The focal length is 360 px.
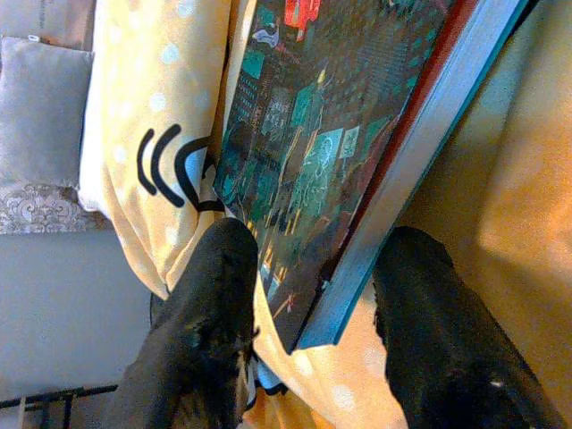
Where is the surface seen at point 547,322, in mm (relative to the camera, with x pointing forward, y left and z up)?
(77, -56, -23)

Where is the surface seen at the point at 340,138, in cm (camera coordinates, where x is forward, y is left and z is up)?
(10.7, -1.6, 2.2)

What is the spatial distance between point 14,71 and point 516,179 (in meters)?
1.218

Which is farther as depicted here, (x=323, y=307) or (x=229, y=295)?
(x=323, y=307)

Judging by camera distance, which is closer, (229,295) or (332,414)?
(229,295)

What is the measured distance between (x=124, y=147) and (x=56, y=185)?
1024 mm

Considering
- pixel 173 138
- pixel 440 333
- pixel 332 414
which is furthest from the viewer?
pixel 173 138

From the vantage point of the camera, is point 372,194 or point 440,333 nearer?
point 440,333

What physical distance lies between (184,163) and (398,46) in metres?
0.143

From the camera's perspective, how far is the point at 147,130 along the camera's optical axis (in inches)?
7.93

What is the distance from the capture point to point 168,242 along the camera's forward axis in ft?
0.690

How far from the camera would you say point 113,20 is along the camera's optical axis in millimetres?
242

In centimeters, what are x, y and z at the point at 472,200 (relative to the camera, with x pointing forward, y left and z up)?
(8.8, -4.5, 0.3)

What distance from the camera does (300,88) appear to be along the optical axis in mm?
142

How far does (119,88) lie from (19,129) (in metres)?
0.981

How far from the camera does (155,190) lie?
0.207 metres

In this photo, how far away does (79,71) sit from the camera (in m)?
0.990

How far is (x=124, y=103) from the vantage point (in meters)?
0.215

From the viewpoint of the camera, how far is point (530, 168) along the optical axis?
79 millimetres

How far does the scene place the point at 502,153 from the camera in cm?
8.3

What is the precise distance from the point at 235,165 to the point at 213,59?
6.2 centimetres

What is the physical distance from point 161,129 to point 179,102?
0.018 meters

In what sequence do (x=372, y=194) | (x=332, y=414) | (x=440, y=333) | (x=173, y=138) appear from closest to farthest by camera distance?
(x=440, y=333) < (x=372, y=194) < (x=332, y=414) < (x=173, y=138)
